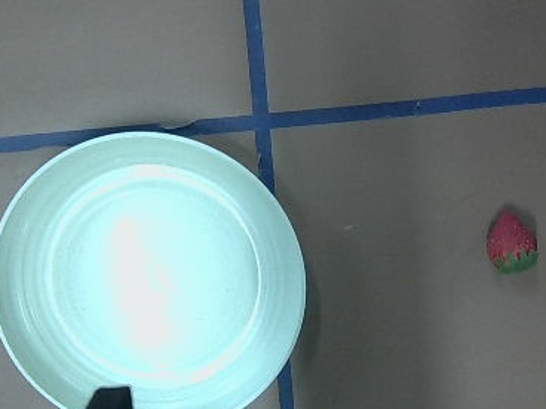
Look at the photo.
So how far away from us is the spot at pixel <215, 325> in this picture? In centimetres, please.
about 46.1 cm
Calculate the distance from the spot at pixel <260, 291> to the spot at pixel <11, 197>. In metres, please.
about 0.171 m
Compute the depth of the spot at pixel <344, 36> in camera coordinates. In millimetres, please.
about 434 mm
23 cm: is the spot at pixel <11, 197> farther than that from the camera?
yes
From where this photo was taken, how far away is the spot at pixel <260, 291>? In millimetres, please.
about 454 mm
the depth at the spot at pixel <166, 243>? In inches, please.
about 17.8 in
